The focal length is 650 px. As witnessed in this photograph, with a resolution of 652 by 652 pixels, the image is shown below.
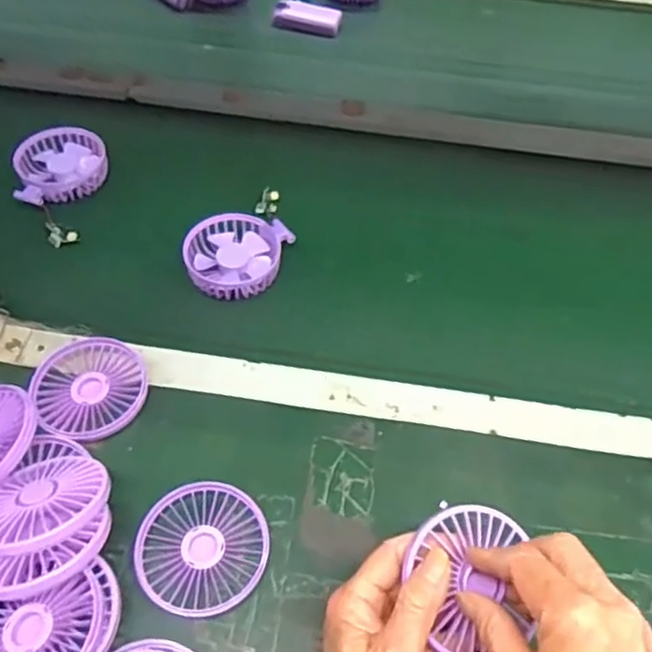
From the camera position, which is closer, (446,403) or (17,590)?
(17,590)

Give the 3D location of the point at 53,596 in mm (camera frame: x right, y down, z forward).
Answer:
(-165, 164, 394)

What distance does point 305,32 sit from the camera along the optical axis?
2.944 feet

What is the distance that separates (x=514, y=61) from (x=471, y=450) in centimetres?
72.5

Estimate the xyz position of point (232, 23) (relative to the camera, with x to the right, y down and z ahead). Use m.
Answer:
(-0.129, -0.414, 0.893)

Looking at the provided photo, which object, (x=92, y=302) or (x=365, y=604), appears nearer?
(x=365, y=604)

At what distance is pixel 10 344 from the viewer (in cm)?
53.5

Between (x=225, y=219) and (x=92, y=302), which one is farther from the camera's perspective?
(x=92, y=302)

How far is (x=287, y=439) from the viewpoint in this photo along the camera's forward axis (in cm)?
49.9

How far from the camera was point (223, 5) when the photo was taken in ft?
3.093

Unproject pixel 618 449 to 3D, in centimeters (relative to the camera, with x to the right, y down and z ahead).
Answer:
(23.1, 9.7, 51.3)

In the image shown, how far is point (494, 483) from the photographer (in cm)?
48.0

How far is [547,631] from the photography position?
0.306 metres

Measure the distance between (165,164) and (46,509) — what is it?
511 millimetres

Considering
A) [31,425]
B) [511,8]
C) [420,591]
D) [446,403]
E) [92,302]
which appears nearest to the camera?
[420,591]

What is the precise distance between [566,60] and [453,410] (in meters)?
0.706

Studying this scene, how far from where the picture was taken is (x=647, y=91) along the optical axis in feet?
3.218

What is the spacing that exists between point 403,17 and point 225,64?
306 millimetres

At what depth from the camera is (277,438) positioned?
19.64 inches

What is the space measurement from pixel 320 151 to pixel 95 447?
534mm

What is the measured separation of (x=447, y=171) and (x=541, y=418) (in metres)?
0.450

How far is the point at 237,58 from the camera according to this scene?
849 millimetres

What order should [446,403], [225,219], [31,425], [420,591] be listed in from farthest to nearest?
[225,219], [446,403], [31,425], [420,591]
